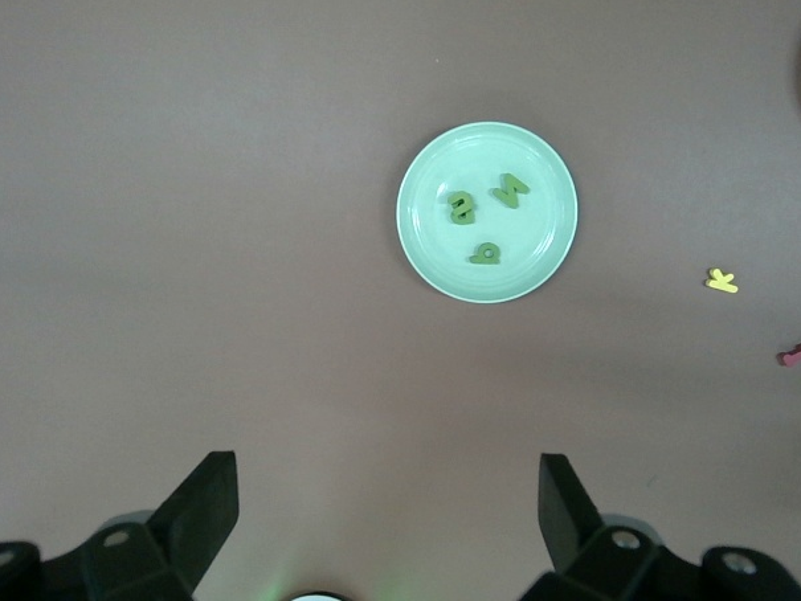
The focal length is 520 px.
Query: how far away is the green plate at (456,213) from the camera in this shot
Result: ~58.0 centimeters
Query: Check: the green plate lies to the left of the end effector?
Result: Nope
Query: In the wrist image, what vertical offset does the green plate have from the end effector's pointing axis?
Result: Up by 11.0 centimeters
